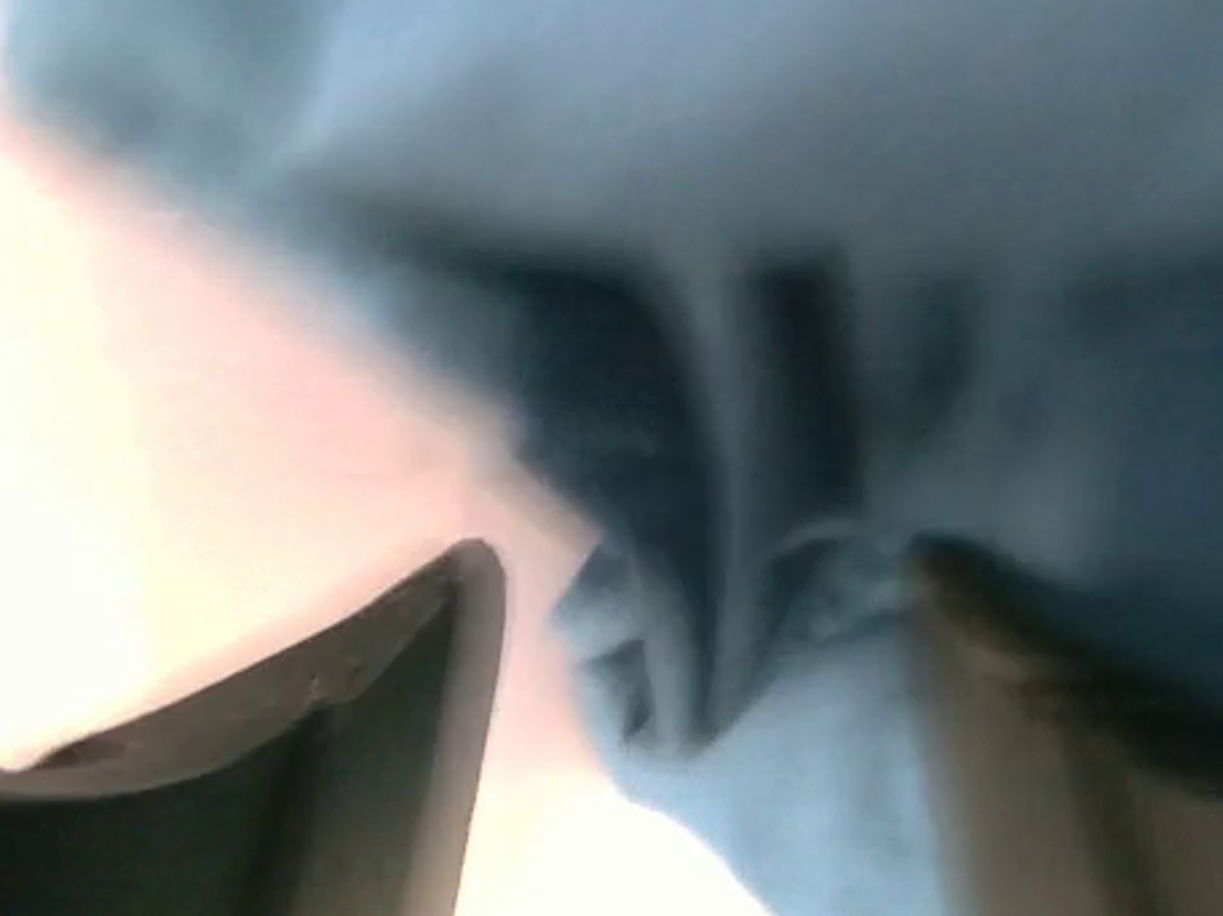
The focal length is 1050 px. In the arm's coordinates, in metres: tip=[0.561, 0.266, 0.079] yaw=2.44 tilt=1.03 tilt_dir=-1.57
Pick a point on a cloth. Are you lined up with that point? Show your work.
Cloth: pixel (1039, 172)
Spot straight below the gripper: (745, 561)
Offset right in the picture ≈ 0.042 m
Offset up in the picture ≈ 0.054 m
Picture right, in the arm's axes = (cos(yaw), sin(yaw)) = (cos(2.44), sin(2.44)) = (-0.764, 0.645)
Picture up, in the arm's axes = (-sin(yaw), cos(yaw)) = (-0.645, -0.764)
Move = offset right * picture right + offset up * picture up = 0.042 * (-0.764, 0.645) + 0.054 * (-0.645, -0.764) = (-0.067, -0.014) m
New position = tip + move = (0.561, 0.266) + (-0.067, -0.014) = (0.494, 0.252) m
Length of the move = sqrt((-0.067)^2 + (-0.014)^2) = 0.068 m
Lined up (within 0.02 m)? 0.068 >= 0.02, so no
